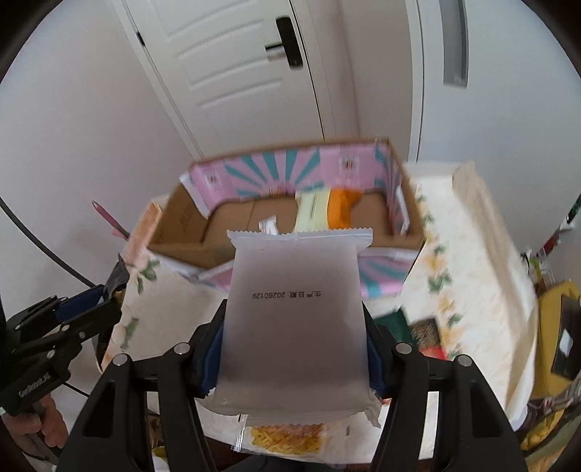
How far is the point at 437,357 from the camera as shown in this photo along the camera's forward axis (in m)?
0.17

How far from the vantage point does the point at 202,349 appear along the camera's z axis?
73 mm

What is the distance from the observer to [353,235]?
0.11 m

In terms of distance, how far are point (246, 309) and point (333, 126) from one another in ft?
3.90

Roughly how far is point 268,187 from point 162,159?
983 millimetres

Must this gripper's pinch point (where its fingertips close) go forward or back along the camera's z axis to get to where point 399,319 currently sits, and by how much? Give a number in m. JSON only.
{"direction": "forward", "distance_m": 0.074}

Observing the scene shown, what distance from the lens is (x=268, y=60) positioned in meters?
0.75

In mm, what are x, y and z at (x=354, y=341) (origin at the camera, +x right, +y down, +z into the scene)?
(24, 35, 77)

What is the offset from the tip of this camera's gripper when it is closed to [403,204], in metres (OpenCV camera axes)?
(0.115, -0.082, 0.076)

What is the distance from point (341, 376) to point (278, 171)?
302 millimetres

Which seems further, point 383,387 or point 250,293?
point 250,293

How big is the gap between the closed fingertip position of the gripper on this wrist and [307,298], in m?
0.04

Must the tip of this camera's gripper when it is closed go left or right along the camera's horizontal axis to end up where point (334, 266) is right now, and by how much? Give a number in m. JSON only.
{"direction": "right", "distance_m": 0.018}

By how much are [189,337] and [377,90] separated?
667 millimetres

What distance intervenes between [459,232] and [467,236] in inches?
0.60

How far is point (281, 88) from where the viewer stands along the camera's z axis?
877 mm

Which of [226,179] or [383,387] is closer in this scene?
[383,387]

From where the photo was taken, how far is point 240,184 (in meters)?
0.35

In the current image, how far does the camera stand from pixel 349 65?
29.16 inches

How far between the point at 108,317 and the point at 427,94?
45.1cm

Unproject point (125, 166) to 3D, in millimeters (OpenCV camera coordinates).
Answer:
(-750, -371, 758)

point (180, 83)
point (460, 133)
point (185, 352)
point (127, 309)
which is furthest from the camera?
point (180, 83)

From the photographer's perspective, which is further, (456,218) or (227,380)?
(456,218)

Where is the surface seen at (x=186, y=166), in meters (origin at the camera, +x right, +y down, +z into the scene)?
(-0.635, -0.494, 1.187)

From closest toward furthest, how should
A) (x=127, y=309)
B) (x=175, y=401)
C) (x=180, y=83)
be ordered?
(x=175, y=401), (x=127, y=309), (x=180, y=83)

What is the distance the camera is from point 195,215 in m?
0.34

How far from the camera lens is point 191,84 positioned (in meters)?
0.84
